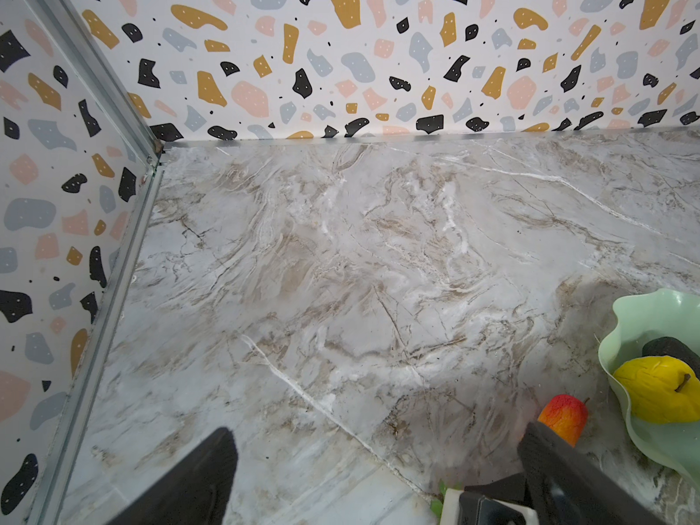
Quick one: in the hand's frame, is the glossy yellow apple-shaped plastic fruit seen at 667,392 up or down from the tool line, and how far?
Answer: Down by 147 mm
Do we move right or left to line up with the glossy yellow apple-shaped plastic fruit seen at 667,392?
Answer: Right
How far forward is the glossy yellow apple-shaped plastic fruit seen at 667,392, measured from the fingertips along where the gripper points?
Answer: 154 mm
